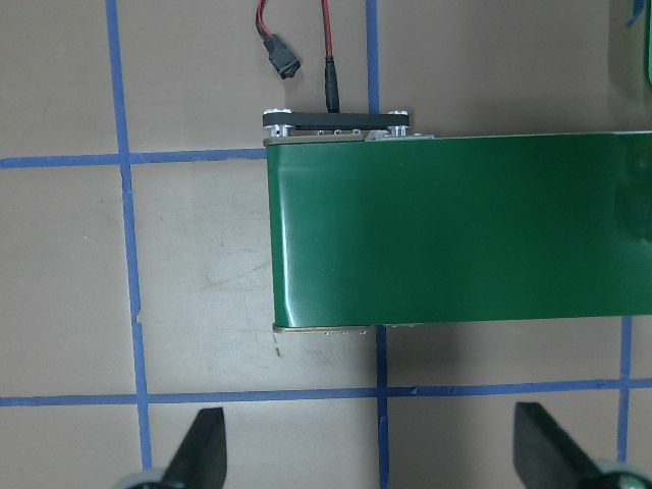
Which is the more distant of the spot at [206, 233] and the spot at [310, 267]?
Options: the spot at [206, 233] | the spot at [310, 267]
the spot at [206, 233]
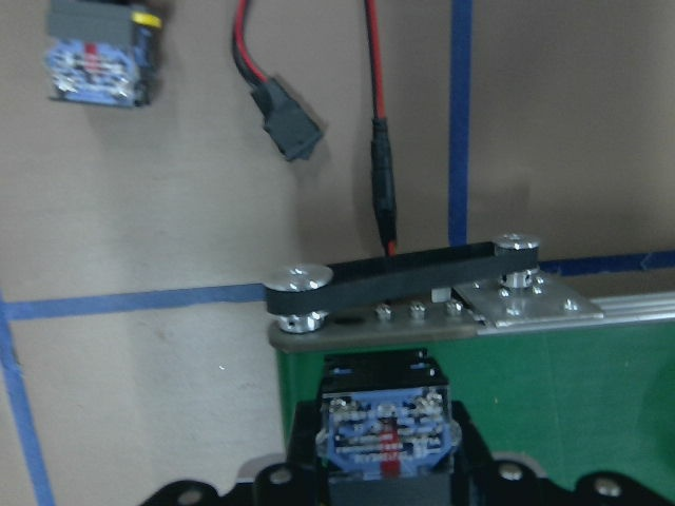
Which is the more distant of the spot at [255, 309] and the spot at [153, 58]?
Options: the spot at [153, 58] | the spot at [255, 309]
the spot at [255, 309]
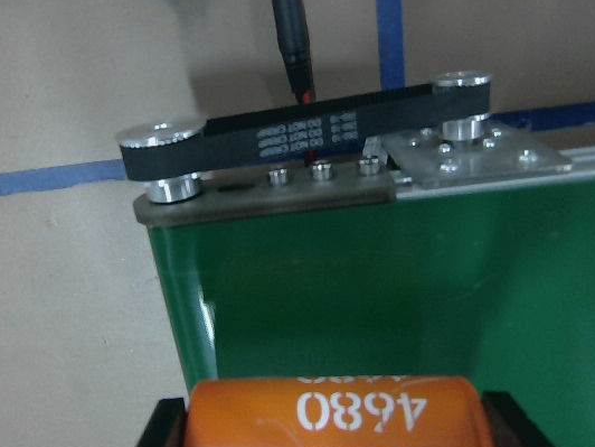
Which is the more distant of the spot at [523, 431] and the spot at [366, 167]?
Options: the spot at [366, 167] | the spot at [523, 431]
the spot at [366, 167]
